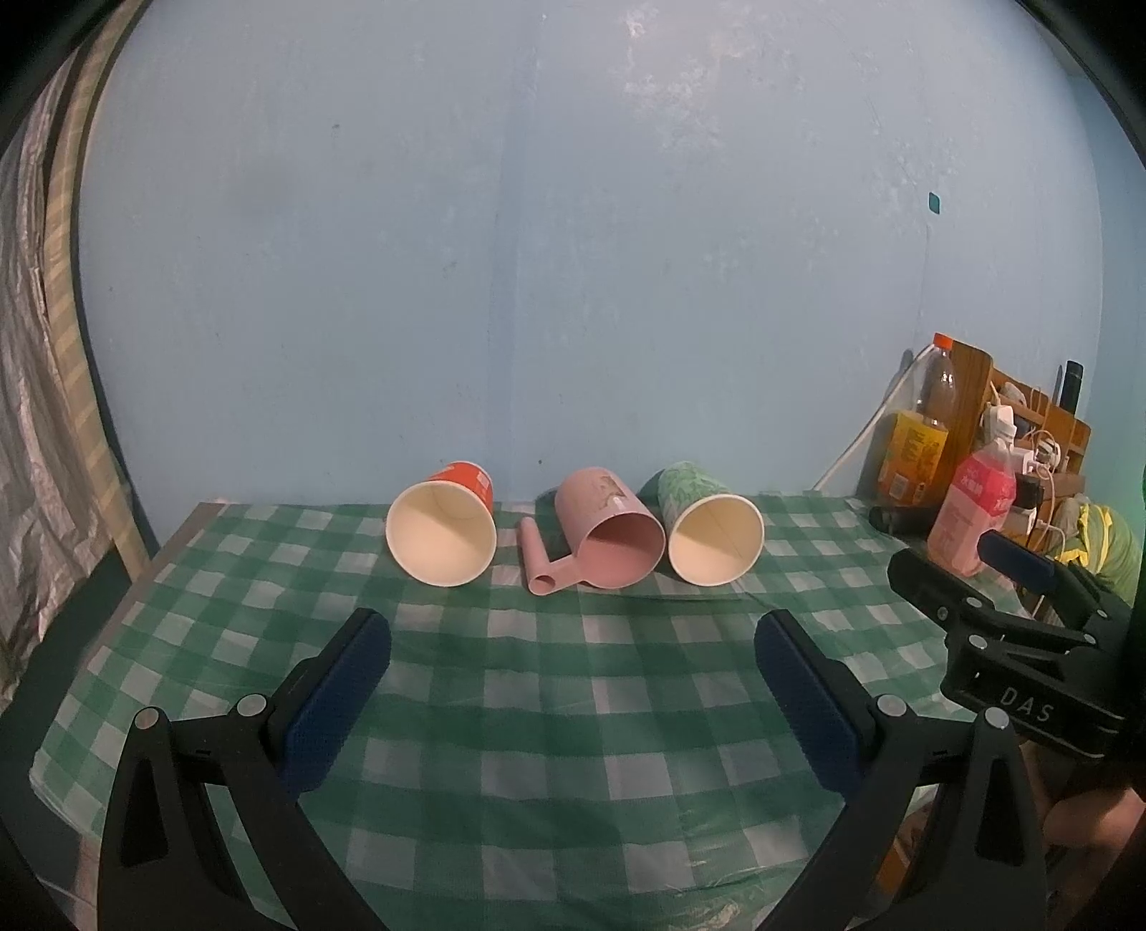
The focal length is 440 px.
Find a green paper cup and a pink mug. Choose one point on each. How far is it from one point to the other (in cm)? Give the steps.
Green paper cup: at (714, 528), depth: about 41.1 cm
Pink mug: at (614, 538), depth: about 39.0 cm
Gap across the image: about 10.1 cm
Depth gap = 41.1 - 39.0 = 2.1 cm
Straight-line distance = sqrt(gap across the image^2 + depth gap^2) = sqrt(10.1^2 + 2.1^2) = 10.3 cm
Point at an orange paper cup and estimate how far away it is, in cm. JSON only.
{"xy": [439, 525], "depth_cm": 36.3}
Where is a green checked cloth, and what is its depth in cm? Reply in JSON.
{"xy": [579, 758], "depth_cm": 21.5}
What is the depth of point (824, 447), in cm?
51.9
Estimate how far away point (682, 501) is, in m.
0.37
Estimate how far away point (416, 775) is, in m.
0.19
